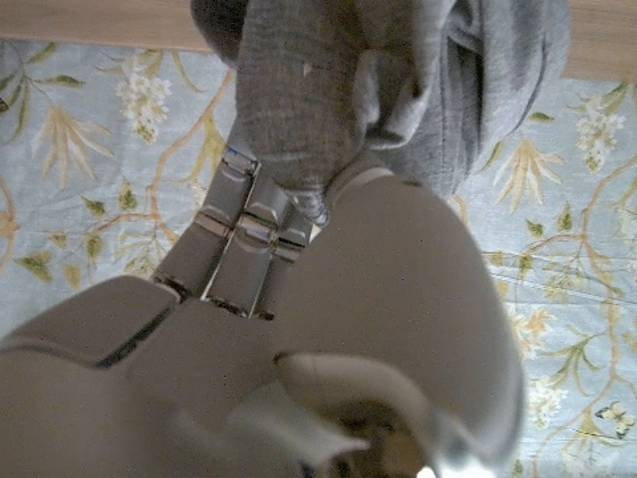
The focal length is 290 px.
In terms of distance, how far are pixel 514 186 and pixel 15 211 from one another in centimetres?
74.5

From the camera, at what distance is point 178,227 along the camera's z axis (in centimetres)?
42.6

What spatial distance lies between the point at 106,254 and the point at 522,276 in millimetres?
660

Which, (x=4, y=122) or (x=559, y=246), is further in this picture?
(x=559, y=246)

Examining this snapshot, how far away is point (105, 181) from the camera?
0.402m

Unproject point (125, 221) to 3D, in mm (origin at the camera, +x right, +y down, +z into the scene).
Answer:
(-285, -24, 415)

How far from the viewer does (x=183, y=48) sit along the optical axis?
378mm

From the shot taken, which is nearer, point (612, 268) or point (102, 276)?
point (102, 276)

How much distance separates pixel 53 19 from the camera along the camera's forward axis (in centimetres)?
30.6

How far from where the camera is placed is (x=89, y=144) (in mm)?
393

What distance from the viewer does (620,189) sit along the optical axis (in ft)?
1.682

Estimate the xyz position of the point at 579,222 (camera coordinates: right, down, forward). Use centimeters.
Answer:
(41.8, -2.4, 51.2)

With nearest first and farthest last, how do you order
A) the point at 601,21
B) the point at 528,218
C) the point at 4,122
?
the point at 601,21 → the point at 4,122 → the point at 528,218

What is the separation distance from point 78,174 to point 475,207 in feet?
1.943

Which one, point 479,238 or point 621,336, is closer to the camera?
point 479,238

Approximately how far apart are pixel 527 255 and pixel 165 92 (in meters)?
0.599

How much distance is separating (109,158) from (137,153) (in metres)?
0.040

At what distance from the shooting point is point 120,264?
0.423 meters

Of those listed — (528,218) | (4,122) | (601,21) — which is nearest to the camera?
(601,21)

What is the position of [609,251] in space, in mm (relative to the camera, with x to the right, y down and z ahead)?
(479, 21, 528)

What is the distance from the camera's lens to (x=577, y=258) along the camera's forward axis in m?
0.522

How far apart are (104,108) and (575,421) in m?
0.922

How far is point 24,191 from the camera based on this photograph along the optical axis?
1.282 feet
